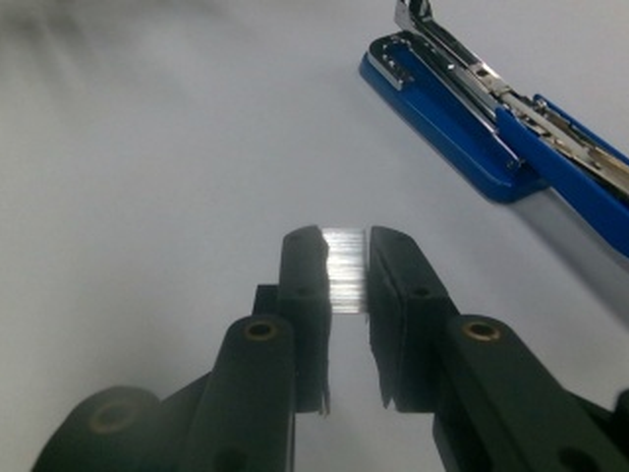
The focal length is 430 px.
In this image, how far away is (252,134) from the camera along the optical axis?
236 mm

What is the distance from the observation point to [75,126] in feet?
0.802

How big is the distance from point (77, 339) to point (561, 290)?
0.195 m

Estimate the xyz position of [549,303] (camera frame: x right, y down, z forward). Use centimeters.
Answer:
(9.3, 2.7, 17.1)

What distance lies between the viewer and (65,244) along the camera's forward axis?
194 millimetres

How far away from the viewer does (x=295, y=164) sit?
22.1 cm

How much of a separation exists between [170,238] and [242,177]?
0.158ft

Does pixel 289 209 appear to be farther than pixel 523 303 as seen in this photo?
Yes

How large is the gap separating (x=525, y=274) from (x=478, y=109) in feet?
0.276

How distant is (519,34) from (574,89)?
6.4 centimetres

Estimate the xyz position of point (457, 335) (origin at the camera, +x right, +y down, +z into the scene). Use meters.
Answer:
(0.023, 0.016, 0.069)

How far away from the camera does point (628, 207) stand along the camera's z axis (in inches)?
6.29

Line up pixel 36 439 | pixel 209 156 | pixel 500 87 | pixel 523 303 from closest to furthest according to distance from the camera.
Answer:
pixel 36 439, pixel 523 303, pixel 500 87, pixel 209 156

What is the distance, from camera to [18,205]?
0.209 meters

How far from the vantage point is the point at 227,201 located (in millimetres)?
207

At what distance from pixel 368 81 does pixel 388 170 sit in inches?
2.93

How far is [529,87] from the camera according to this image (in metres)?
0.255

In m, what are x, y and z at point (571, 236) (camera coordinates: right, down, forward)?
(0.113, 0.000, 0.190)

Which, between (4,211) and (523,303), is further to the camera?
(4,211)

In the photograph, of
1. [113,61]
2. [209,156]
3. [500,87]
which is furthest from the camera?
[113,61]

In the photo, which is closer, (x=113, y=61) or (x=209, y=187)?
(x=209, y=187)

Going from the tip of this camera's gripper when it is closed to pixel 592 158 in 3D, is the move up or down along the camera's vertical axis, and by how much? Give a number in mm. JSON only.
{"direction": "up", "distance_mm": 38}

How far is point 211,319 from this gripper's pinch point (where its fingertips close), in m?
0.080

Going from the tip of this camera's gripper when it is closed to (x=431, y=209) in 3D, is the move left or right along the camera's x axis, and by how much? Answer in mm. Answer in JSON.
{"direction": "right", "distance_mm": 48}

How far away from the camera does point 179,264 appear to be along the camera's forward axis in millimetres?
186

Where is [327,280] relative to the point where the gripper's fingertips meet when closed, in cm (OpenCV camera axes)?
(-0.4, 0.2, -2.8)

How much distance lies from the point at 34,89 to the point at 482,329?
30.5 cm
